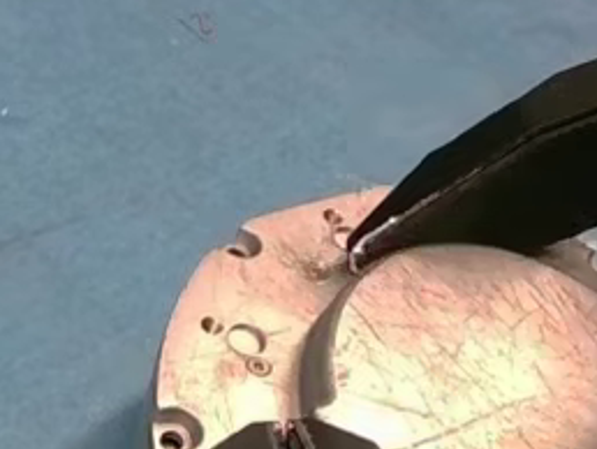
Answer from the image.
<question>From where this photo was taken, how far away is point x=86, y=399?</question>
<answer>14.8cm</answer>
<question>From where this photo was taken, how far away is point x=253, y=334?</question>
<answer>11.7cm</answer>
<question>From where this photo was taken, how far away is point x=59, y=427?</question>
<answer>14.2cm</answer>
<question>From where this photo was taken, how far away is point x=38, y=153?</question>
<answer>18.0cm</answer>
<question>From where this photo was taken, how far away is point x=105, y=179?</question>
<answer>18.1cm</answer>
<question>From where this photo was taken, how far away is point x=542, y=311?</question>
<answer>12.4cm</answer>
